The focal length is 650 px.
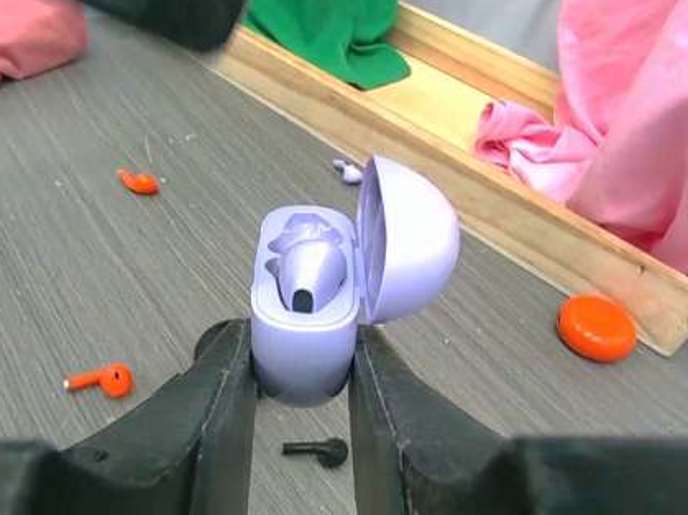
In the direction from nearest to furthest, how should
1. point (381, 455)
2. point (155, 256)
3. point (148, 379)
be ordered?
1. point (381, 455)
2. point (148, 379)
3. point (155, 256)

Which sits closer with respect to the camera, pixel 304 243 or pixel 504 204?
pixel 304 243

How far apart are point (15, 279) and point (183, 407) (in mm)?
322

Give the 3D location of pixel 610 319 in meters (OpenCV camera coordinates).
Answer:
(0.170, 0.040, 0.421)

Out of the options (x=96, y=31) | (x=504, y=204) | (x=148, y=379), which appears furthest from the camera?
(x=96, y=31)

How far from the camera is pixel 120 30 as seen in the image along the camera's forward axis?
64.2cm

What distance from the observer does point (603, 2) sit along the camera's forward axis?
1.784ft

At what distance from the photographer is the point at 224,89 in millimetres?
590

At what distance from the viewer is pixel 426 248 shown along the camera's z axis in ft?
0.377

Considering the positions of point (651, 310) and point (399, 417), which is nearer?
point (399, 417)

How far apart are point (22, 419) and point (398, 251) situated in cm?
26.2

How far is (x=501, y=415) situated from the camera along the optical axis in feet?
1.203

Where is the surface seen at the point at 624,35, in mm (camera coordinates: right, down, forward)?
(233, -185, 546)

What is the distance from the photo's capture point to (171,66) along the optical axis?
605mm

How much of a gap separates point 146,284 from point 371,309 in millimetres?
298

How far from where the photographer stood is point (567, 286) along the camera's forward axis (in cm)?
45.8

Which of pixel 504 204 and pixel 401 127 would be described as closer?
pixel 504 204

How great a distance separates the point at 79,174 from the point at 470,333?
29.3 cm

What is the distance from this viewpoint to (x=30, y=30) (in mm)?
520

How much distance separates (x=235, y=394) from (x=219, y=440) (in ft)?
0.054

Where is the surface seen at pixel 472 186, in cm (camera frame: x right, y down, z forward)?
(9.3, -5.2, 47.6)

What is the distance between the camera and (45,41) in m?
0.532

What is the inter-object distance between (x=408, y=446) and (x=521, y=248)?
16.23 inches
